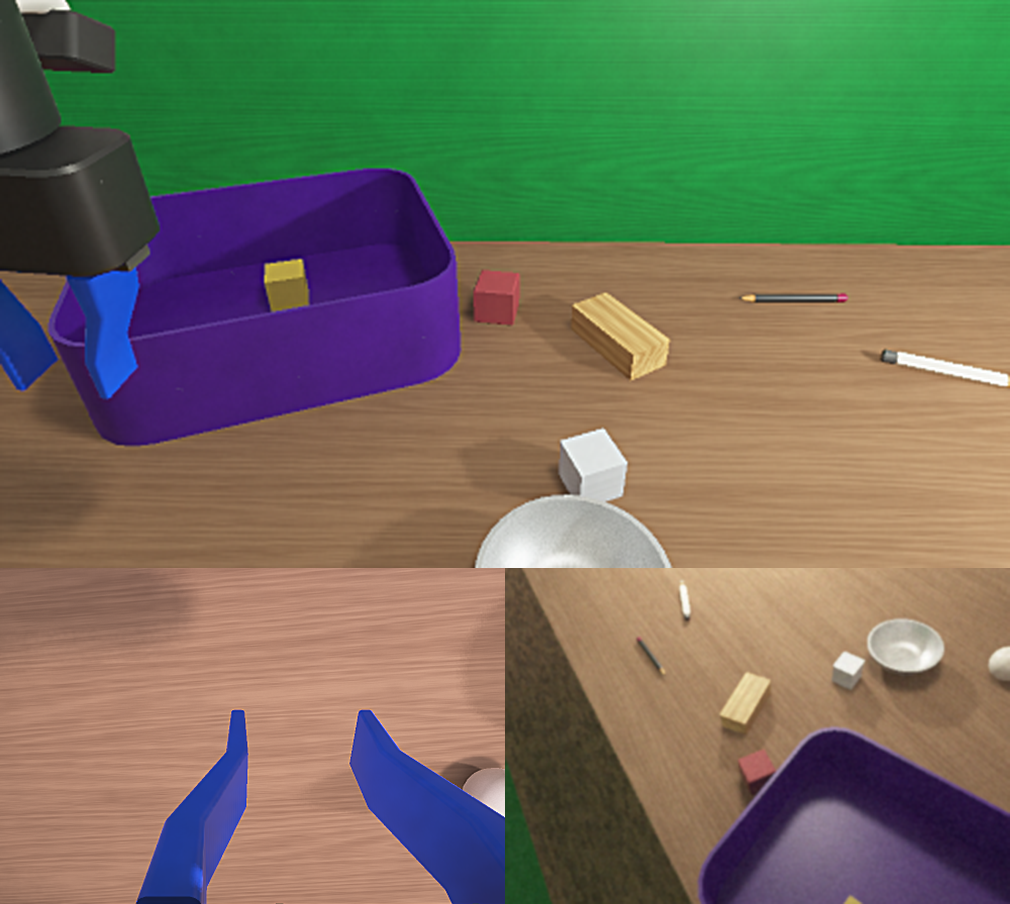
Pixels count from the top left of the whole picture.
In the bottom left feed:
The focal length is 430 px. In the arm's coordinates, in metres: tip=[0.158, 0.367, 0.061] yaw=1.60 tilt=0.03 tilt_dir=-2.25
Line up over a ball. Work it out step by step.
Ball: pixel (504, 794)
Where the gripper would land: (269, 622)
Offset right in the image ≈ 0.150 m
Offset up in the image ≈ -0.101 m
Image right, in the arm's axes = (cos(yaw), sin(yaw)) = (cos(1.60), sin(1.60)) = (-0.029, 1.000)
Image up, in the arm's axes = (-sin(yaw), cos(yaw)) = (-1.000, -0.029)
Move = offset right × image right + offset up × image up = 0.150 × (-0.029, 1.000) + (-0.101) × (-1.000, -0.029) = (0.097, 0.153) m
Target = tip + move = (0.158, 0.367) + (0.097, 0.153) = (0.255, 0.520) m
Length of the move = √(0.097² + 0.153²) = 0.181 m
Lined up already (within 0.02 m)? 0.181 ≥ 0.02, so no
